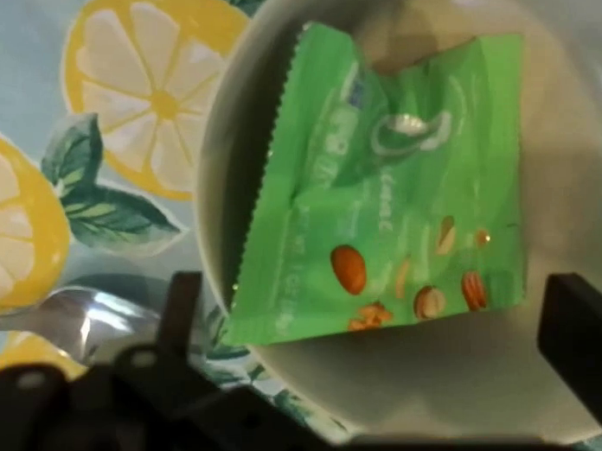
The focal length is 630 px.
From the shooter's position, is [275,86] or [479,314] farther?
[479,314]

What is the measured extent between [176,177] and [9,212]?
0.234 ft

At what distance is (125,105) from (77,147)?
2.6 cm

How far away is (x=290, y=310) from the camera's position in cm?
17.7

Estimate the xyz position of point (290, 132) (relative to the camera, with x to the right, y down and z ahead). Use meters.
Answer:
(-0.003, -0.024, 0.160)

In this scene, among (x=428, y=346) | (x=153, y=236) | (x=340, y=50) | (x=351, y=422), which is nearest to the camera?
(x=340, y=50)

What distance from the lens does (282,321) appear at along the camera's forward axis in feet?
0.58

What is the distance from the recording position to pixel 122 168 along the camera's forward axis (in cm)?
23.3

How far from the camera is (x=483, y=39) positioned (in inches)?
7.23

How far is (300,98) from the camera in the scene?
0.16 metres

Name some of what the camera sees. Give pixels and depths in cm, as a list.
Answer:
- green snack packet (393, 196): 17.4 cm

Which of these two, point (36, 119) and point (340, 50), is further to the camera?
point (36, 119)

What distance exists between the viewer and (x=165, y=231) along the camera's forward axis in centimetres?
24.0

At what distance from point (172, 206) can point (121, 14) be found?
7.1cm

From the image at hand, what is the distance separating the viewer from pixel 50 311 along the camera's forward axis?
253 millimetres

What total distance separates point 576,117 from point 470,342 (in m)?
0.08

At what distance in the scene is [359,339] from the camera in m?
0.21

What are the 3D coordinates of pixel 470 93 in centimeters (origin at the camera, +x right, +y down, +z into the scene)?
(4.8, -3.8, 18.4)
